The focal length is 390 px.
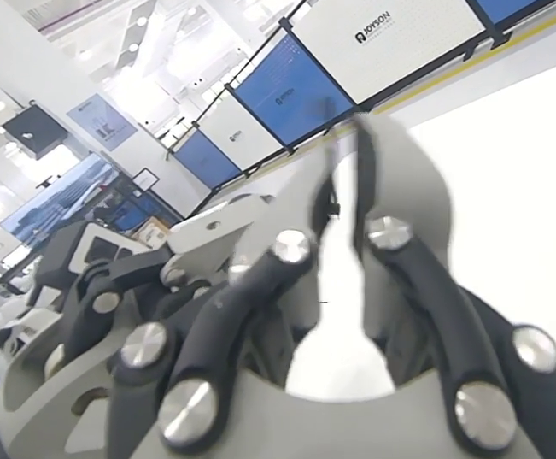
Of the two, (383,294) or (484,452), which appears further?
(383,294)

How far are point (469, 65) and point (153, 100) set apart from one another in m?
5.005

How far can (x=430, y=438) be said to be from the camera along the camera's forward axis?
5.9cm

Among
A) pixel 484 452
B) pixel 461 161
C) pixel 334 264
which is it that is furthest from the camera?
pixel 334 264

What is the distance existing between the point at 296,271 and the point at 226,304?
0.050ft

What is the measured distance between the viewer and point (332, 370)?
0.381m

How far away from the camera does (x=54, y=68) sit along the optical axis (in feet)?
12.356

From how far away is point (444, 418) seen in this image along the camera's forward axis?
6.1cm

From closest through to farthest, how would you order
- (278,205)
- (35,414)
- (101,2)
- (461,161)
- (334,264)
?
(278,205)
(35,414)
(461,161)
(334,264)
(101,2)

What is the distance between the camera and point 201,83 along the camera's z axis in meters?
5.950

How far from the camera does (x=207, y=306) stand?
0.277ft

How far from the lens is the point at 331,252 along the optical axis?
53.4 cm

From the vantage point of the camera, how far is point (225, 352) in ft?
0.249

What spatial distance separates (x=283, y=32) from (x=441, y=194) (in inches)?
119.14

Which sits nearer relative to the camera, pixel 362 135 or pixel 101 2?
pixel 362 135

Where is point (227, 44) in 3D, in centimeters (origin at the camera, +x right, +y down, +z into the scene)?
(-81.1, -293.1, 586.5)

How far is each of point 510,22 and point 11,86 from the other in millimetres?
4054

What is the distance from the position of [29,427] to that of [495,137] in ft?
1.392

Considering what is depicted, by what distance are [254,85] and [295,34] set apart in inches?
29.34

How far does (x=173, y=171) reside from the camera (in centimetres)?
441.6

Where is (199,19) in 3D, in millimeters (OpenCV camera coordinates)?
(-1235, -3277, 5762)

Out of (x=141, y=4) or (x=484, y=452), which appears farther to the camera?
(x=141, y=4)

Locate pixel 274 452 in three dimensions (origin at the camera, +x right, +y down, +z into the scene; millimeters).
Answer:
(1, 30, 63)
